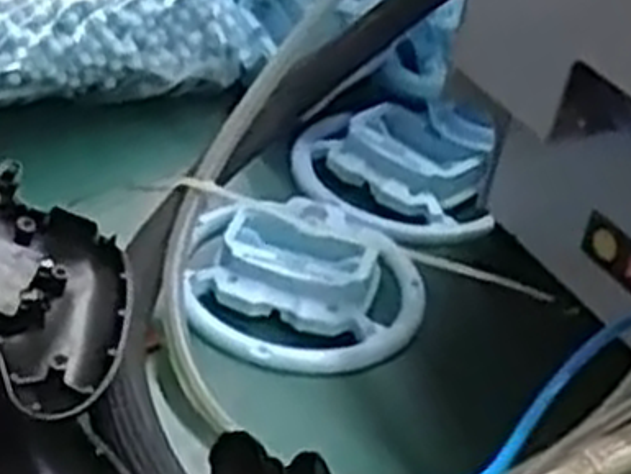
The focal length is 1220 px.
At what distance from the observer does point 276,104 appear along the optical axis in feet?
1.654

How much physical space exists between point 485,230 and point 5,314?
0.246m

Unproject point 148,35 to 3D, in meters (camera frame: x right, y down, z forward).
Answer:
(-0.080, -0.097, 0.582)

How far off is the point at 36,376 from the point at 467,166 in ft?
0.826

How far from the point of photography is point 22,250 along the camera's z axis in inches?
16.54

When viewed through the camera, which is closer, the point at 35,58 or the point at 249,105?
the point at 249,105

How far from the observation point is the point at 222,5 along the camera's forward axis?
61.6 centimetres

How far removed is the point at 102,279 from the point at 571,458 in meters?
0.172

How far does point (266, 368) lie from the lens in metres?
0.465

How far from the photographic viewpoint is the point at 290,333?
47.7cm

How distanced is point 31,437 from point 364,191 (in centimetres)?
23.5

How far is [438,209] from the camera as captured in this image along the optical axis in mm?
562

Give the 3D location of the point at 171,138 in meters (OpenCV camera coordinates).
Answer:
(-0.074, -0.050, 0.622)

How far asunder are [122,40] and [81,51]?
0.078 ft

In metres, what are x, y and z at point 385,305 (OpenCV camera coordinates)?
(0.027, 0.028, 0.500)

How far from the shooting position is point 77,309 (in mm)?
416

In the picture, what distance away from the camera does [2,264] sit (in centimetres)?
41.1

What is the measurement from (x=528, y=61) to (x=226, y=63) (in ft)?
0.700

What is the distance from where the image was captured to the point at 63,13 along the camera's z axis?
554 millimetres
